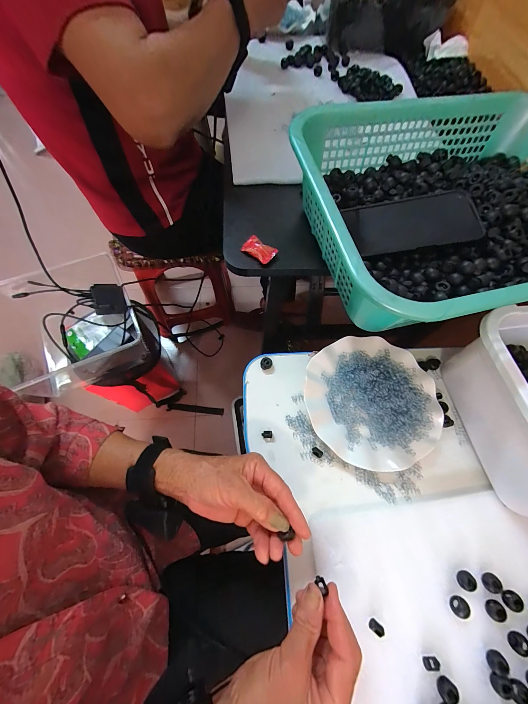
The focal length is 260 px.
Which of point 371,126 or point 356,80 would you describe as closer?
point 371,126

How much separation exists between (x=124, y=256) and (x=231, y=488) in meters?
0.74

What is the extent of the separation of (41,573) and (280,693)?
0.736 feet

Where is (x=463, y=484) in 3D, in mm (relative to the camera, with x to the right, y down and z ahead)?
(261, 173, 337)

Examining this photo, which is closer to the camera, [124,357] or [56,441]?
[56,441]

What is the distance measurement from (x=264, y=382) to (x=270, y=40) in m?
0.75

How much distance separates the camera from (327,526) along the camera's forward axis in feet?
1.02

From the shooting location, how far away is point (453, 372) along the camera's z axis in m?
0.37

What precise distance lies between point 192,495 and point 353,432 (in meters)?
0.22

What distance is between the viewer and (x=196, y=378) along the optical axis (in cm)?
107.4

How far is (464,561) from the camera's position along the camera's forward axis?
29.8 cm

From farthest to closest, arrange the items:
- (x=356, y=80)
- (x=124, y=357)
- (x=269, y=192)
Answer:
1. (x=124, y=357)
2. (x=356, y=80)
3. (x=269, y=192)

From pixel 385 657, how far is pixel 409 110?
623 mm

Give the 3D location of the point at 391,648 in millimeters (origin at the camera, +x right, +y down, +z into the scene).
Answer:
(130, 303, 263)

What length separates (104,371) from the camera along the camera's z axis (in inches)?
26.63

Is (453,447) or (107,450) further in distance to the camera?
(453,447)

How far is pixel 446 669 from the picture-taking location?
260 millimetres

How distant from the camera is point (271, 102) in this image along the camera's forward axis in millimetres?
473

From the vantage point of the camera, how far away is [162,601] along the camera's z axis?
347mm

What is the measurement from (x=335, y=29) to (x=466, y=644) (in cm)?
101.1

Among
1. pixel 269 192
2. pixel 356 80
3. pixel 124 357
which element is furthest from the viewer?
pixel 124 357

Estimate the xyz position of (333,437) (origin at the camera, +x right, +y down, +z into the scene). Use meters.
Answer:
(0.093, 0.113, 0.343)

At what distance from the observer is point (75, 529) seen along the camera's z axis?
276 millimetres
